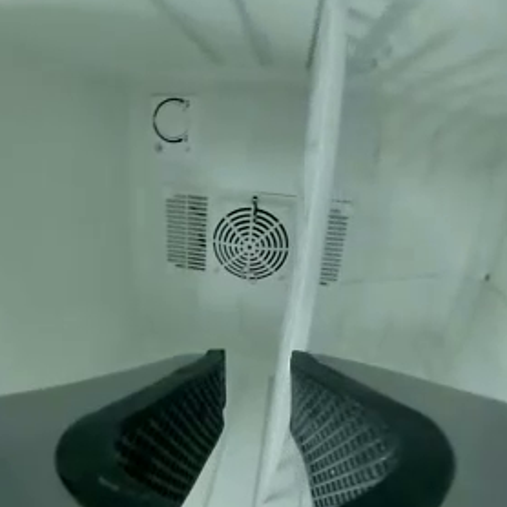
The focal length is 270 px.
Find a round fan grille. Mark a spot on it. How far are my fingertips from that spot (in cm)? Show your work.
Where the fingertips would meet: at (234, 348), depth ≈ 10.7 cm
Round fan grille: at (252, 245), depth ≈ 28.5 cm
Ahead = object depth - fingertip depth = 28.5 - 10.7 = 17.8 cm
Right of the fingertips ≈ 0.8 cm
Down from the fingertips ≈ -2.6 cm
Distance = √(ahead² + right² + down²) = √(17.8² + 0.8² + (-2.6)²) = 18.0 cm
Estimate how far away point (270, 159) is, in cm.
26.1
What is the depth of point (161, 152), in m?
0.276
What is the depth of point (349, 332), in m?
0.301
